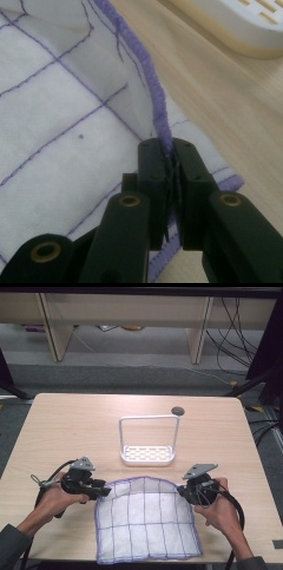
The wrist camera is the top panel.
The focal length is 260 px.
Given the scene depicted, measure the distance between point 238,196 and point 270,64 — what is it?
13.4cm

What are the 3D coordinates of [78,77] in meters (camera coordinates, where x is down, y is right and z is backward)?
(-0.040, -0.039, -0.160)

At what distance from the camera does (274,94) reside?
0.162 metres

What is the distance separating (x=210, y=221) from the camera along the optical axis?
2.65 inches

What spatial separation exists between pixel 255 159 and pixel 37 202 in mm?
122

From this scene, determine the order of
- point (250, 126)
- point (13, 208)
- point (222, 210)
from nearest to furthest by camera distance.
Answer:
point (222, 210), point (13, 208), point (250, 126)

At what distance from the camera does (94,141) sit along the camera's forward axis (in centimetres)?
14.5

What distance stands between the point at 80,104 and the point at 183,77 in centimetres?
6.7

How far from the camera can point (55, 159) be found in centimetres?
14.1

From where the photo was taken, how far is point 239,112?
15.7cm

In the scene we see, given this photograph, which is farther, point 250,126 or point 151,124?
point 250,126

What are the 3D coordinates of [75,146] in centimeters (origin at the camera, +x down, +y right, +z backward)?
(0.3, -3.7, -14.4)

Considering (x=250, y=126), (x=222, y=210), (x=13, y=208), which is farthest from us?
(x=250, y=126)

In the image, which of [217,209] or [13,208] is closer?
[217,209]

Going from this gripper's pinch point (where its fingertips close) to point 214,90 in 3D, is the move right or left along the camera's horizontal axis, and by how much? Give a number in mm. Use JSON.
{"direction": "right", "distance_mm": 38}

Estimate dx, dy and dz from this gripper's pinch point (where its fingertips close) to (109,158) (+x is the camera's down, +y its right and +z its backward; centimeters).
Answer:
(0.3, -2.6, -2.9)

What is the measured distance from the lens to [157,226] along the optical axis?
7.5cm

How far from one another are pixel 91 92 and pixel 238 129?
9.1 centimetres

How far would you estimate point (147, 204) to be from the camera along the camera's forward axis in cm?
6.7

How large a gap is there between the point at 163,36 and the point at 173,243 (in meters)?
0.133

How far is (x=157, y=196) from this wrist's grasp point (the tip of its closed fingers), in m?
0.038

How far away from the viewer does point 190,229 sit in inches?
2.97

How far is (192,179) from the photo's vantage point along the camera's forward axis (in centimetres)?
7.5

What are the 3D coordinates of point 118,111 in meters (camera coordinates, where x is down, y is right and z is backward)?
(-0.017, -0.013, -0.148)

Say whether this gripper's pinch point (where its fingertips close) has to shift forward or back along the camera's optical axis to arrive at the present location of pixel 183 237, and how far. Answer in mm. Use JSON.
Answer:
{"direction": "back", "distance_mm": 36}

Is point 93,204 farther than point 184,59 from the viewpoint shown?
No
